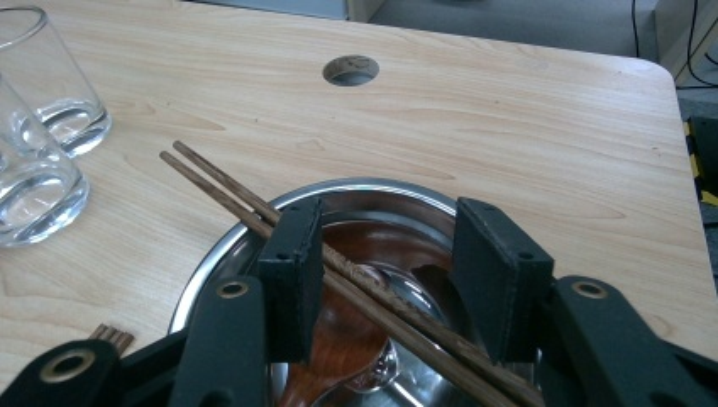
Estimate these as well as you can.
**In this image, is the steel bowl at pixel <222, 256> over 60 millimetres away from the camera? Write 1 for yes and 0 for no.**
1

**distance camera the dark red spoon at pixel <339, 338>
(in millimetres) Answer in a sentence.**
Measured from the camera, the dark red spoon at pixel <339, 338> is 154 millimetres away.

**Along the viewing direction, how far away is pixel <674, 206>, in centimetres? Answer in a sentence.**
Looking through the camera, pixel <674, 206> is about 21.2 centimetres away.

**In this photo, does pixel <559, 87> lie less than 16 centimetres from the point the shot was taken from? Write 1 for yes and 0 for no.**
0

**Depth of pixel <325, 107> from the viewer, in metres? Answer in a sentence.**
Along the camera's viewing axis, pixel <325, 107> is 0.292 metres out.

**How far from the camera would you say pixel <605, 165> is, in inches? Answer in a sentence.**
In camera coordinates, pixel <605, 165> has a depth of 9.2 inches.

